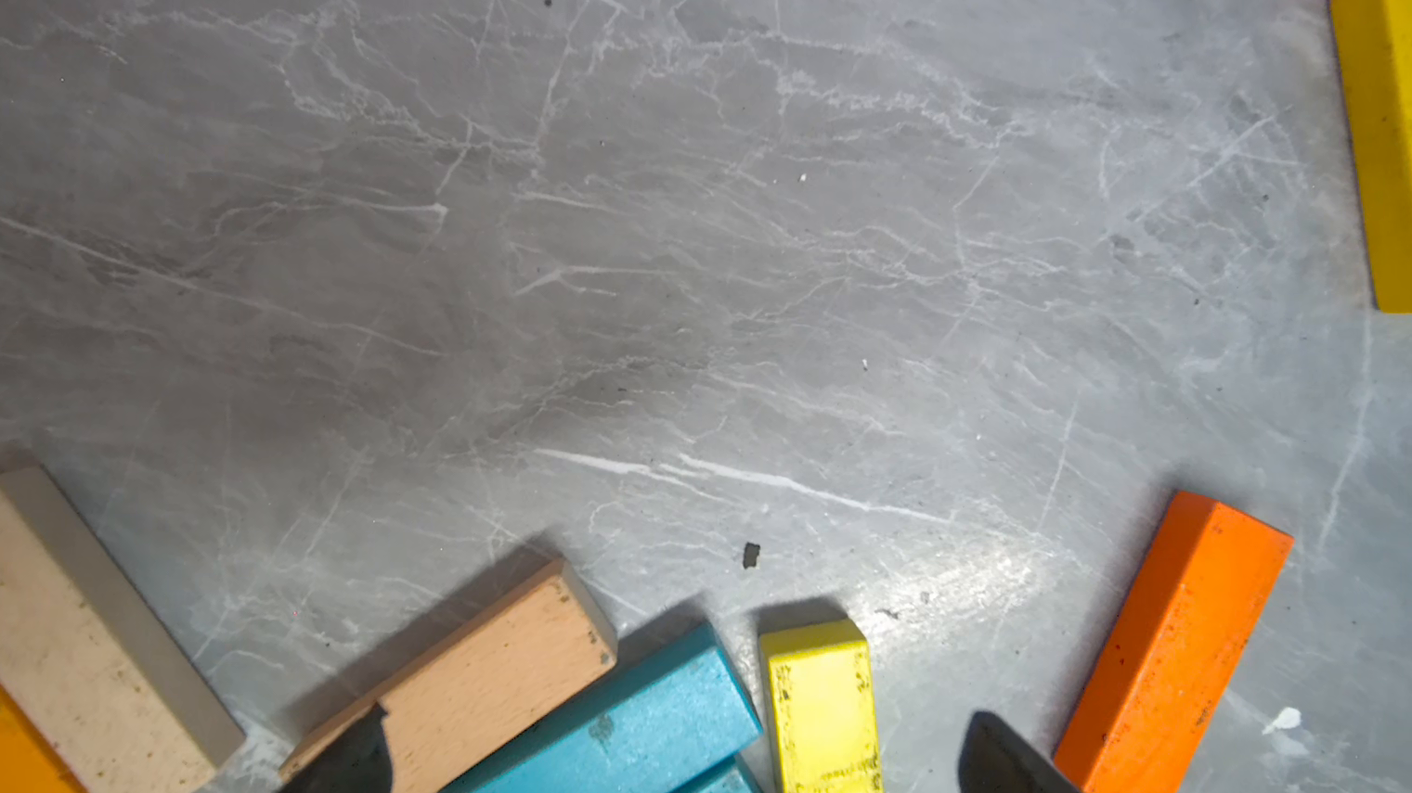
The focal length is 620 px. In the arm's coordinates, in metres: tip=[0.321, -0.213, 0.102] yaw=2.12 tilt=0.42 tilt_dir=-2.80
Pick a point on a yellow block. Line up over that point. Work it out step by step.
Yellow block: pixel (821, 667)
Spot straight below the gripper: (655, 564)
Offset right in the picture ≈ 0.046 m
Offset up in the picture ≈ -0.025 m
Picture right, in the arm's axes = (cos(yaw), sin(yaw)) = (cos(2.12), sin(2.12)) = (-0.522, 0.853)
Picture up, in the arm's axes = (-sin(yaw), cos(yaw)) = (-0.853, -0.522)
Move = offset right * picture right + offset up * picture up = 0.046 * (-0.522, 0.853) + (-0.025) * (-0.853, -0.522) = (-0.003, 0.052) m
Target = tip + move = (0.321, -0.213) + (-0.003, 0.052) = (0.318, -0.161) m
Length of the move = sqrt((-0.003)^2 + 0.052^2) = 0.052 m
Lined up before the move (within 0.02 m)? 0.052 >= 0.02, so no
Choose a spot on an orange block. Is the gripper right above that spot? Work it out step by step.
Orange block: pixel (1211, 570)
Spot straight below the gripper: (655, 564)
Offset right in the picture ≈ 0.161 m
Offset up in the picture ≈ -0.003 m
Picture right, in the arm's axes = (cos(yaw), sin(yaw)) = (cos(2.12), sin(2.12)) = (-0.522, 0.853)
Picture up, in the arm's axes = (-sin(yaw), cos(yaw)) = (-0.853, -0.522)
Move = offset right * picture right + offset up * picture up = 0.161 * (-0.522, 0.853) + (-0.003) * (-0.853, -0.522) = (-0.081, 0.139) m
Target = tip + move = (0.321, -0.213) + (-0.081, 0.139) = (0.240, -0.074) m
Length of the move = sqrt((-0.081)^2 + 0.139^2) = 0.161 m
Lined up (within 0.02 m)? 0.161 >= 0.02, so no
